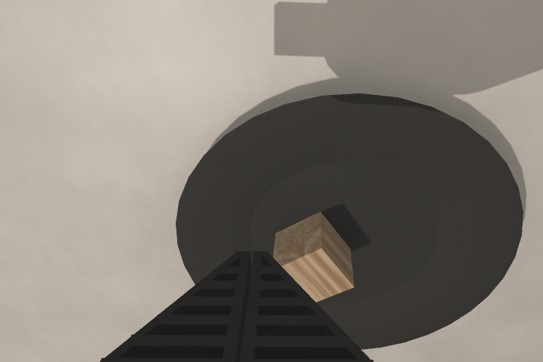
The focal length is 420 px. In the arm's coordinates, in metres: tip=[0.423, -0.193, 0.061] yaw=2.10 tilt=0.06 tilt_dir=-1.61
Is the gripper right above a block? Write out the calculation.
Block: at (315, 257)
Going straight down, the gripper lands at: (275, 124)
Error right in the picture ≈ 0.023 m
Error up in the picture ≈ -0.071 m
Picture right, in the arm's axes = (cos(yaw), sin(yaw)) = (cos(2.10), sin(2.10)) = (-0.505, 0.863)
Picture up, in the arm's axes = (-sin(yaw), cos(yaw)) = (-0.863, -0.505)
Move = error right × picture right + error up × picture up = 0.023 × (-0.505, 0.863) + (-0.071) × (-0.863, -0.505) = (0.050, 0.056) m
Goal = tip + move = (0.423, -0.193) + (0.050, 0.056) = (0.473, -0.137) m
Distance to move = √(0.050² + 0.056²) = 0.075 m
Lined up (within 0.02 m)? 0.075 ≥ 0.02, so no
